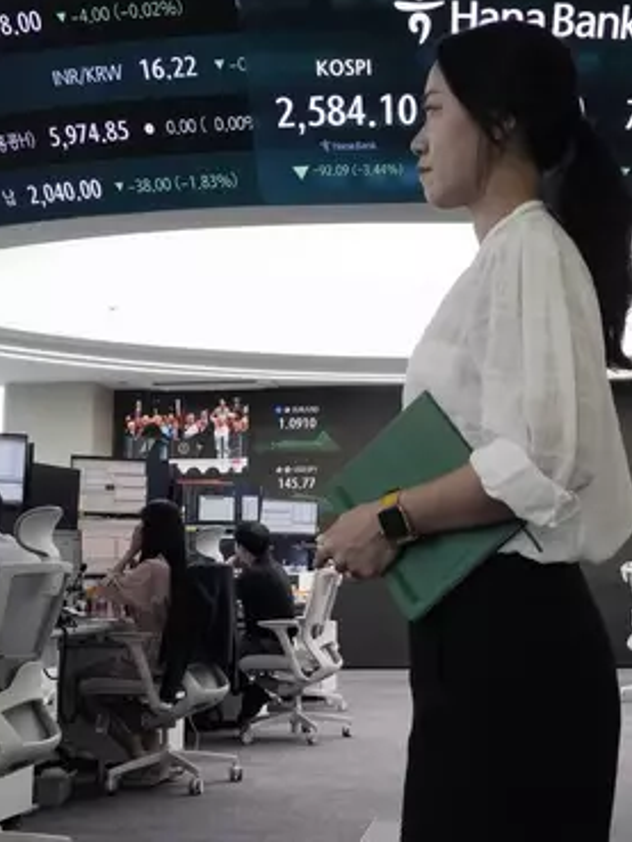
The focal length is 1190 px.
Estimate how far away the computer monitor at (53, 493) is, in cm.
596.1
